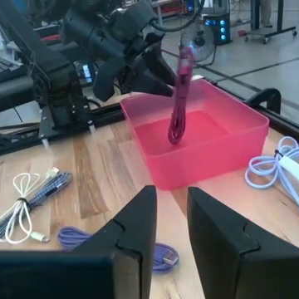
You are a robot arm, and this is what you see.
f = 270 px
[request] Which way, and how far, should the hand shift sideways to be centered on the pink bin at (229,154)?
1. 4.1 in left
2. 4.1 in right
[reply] 2
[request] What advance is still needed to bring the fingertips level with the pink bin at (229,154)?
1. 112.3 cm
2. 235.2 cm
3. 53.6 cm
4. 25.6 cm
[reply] 4
